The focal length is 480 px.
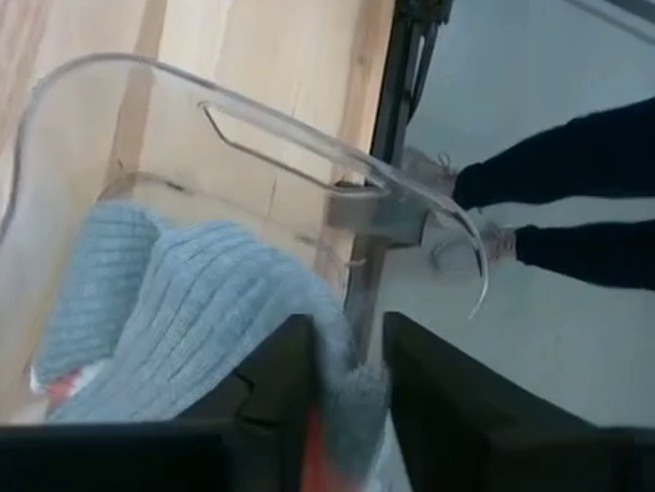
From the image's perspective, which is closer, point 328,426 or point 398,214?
point 328,426

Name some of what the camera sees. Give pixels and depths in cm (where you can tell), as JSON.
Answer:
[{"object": "grey knit sock", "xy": [202, 302], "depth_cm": 13.5}, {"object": "clear bin", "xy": [261, 131]}]

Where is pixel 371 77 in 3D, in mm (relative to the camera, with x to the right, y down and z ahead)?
(27, -105, 300)

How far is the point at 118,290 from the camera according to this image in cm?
18.9

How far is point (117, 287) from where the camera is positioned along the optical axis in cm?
18.9

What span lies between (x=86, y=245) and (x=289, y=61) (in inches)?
6.32

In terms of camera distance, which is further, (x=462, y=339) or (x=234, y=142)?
(x=462, y=339)

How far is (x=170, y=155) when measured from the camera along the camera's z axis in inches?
10.05

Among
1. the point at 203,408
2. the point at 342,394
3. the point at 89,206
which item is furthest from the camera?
the point at 89,206

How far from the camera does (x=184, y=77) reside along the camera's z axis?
10.29 inches

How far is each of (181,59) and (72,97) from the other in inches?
2.40

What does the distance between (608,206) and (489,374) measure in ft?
4.923

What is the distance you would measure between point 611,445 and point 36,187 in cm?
26.0

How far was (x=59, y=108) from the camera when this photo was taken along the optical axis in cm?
23.8

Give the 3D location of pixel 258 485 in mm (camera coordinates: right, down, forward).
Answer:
(-7, 24, 47)

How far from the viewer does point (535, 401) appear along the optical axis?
6.7 cm

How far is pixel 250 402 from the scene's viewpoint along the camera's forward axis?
0.065 meters

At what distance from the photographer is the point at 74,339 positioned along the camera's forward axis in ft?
0.610
